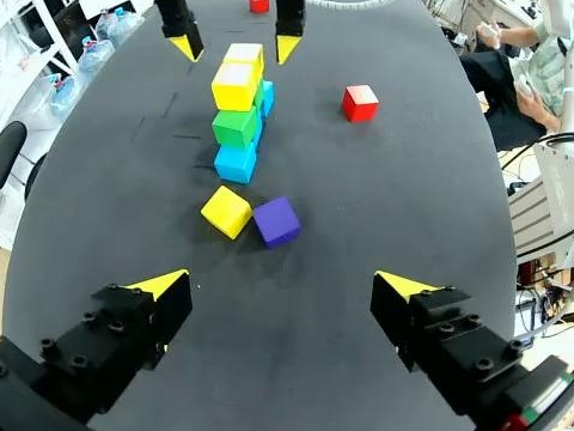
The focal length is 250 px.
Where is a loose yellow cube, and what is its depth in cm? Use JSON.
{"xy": [226, 211], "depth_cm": 20.4}
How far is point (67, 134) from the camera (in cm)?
28.7
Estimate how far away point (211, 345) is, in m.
0.178
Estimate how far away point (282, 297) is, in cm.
19.8
